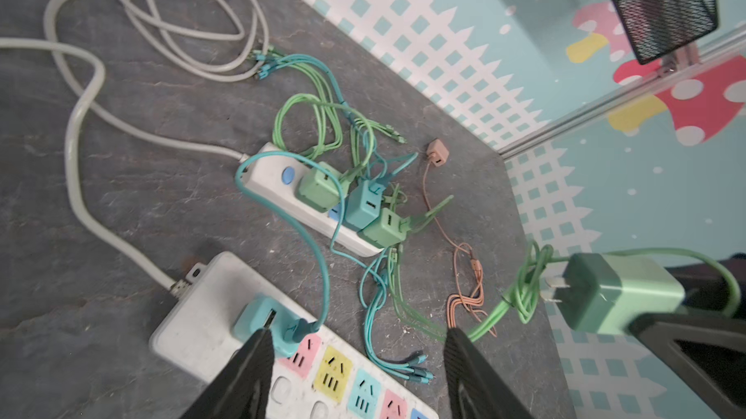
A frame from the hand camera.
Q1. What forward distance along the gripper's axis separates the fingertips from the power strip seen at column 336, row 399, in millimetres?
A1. 82 millimetres.

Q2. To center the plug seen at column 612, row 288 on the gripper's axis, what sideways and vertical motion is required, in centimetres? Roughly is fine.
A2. Right 14 centimetres, then down 2 centimetres.

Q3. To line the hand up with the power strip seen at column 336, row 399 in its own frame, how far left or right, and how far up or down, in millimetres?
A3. Left 16 millimetres, then down 184 millimetres.

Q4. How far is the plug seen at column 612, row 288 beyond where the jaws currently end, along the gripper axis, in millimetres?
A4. 46 millimetres.

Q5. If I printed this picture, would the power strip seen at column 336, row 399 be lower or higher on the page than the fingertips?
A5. Lower.

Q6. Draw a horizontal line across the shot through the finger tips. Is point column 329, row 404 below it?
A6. Yes.

